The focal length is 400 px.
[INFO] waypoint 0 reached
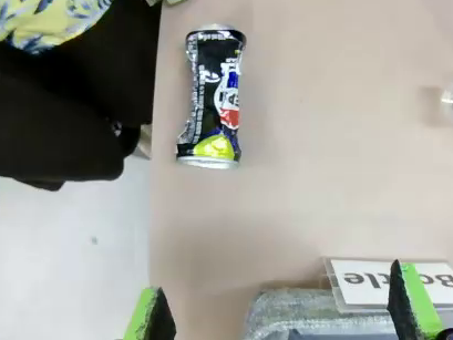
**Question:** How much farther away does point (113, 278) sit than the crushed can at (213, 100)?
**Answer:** ~85.2 cm

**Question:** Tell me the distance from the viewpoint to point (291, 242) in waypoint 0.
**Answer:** ~33.6 cm

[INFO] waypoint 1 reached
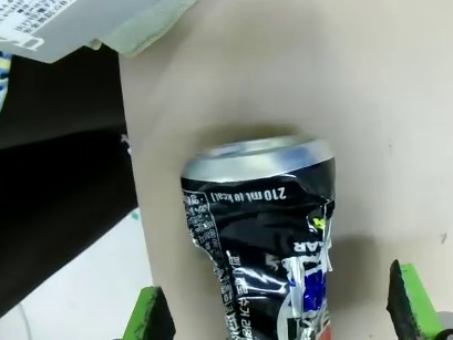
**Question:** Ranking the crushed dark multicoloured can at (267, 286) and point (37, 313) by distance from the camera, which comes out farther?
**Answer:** point (37, 313)

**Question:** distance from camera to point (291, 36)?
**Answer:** ~15.5 cm

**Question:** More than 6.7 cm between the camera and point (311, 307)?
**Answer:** yep

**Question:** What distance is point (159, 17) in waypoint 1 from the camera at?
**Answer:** ~14.2 cm

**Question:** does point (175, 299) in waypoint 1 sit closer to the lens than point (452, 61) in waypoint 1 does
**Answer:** nope

